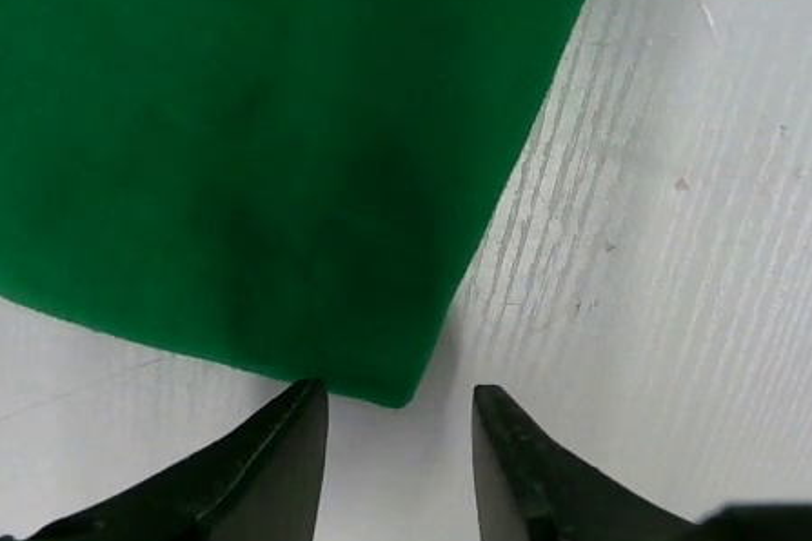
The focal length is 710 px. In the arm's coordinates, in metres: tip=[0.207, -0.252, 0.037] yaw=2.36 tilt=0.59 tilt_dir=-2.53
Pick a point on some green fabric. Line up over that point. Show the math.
Green fabric: at (209, 115)
Where the gripper would land: (394, 367)
Offset right in the image ≈ -0.036 m
Offset up in the image ≈ 0.057 m
Image right, in the arm's axes = (cos(yaw), sin(yaw)) = (cos(2.36), sin(2.36)) = (-0.710, 0.704)
Image up, in the arm's axes = (-sin(yaw), cos(yaw)) = (-0.704, -0.710)
Move = offset right × image right + offset up × image up = -0.036 × (-0.710, 0.704) + 0.057 × (-0.704, -0.710) = (-0.015, -0.066) m
New position = tip + move = (0.207, -0.252) + (-0.015, -0.066) = (0.192, -0.318) m
Length of the move = √((-0.015)² + (-0.066)²) = 0.068 m
Lined up before moving (within 0.02 m)? 0.068 ≥ 0.02, so no
